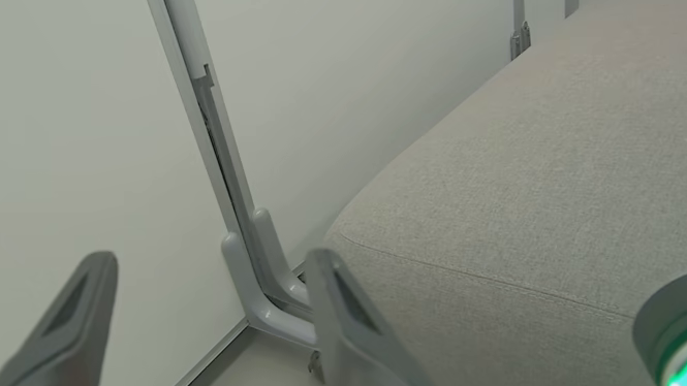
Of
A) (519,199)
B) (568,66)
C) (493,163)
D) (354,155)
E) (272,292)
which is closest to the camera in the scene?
(519,199)

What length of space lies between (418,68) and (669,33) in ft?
1.657

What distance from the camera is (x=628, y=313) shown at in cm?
40.7

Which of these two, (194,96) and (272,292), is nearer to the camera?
(194,96)

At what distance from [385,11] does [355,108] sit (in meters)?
0.207

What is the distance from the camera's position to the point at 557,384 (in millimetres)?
433

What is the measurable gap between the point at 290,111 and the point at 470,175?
40.0 cm

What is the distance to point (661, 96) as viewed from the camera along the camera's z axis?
0.617m

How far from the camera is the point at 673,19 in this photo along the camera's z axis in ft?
2.717

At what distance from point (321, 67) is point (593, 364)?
667 millimetres

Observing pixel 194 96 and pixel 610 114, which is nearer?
pixel 610 114

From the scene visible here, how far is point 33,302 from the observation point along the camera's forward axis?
537mm

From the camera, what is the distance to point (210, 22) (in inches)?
28.25

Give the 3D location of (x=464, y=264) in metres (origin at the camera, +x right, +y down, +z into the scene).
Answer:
(0.107, 0.066, 0.487)

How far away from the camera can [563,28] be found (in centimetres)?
93.8

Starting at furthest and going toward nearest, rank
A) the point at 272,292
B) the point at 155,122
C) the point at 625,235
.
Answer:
the point at 272,292 → the point at 155,122 → the point at 625,235

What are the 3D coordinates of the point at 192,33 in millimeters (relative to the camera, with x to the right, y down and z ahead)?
(-211, -229, 700)

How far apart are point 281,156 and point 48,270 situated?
0.442 m

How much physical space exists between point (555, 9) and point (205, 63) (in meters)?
1.177

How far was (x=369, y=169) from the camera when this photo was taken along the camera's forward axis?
109.9 centimetres

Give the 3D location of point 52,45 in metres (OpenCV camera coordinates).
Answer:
(-0.330, -0.174, 0.529)

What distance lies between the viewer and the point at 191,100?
708mm

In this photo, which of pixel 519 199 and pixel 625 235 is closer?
pixel 625 235
